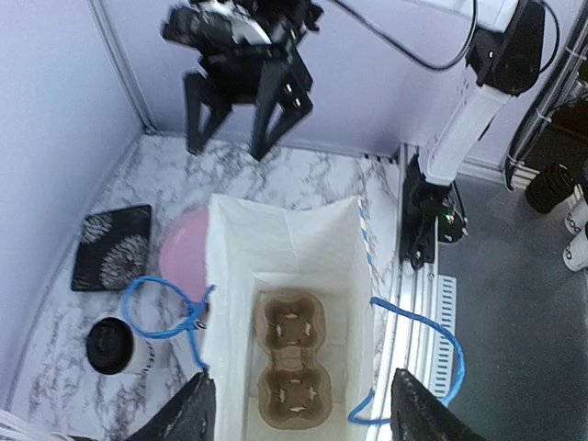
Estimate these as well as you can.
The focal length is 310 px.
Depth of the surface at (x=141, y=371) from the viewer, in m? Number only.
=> 0.430
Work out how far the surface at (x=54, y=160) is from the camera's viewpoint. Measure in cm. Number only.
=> 53.6
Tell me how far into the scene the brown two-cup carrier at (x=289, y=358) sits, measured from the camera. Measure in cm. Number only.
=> 42.7
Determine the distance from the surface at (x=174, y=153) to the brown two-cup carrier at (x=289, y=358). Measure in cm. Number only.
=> 57.2
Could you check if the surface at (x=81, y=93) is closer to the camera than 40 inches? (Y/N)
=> Y
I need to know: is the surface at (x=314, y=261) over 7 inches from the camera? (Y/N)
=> Y
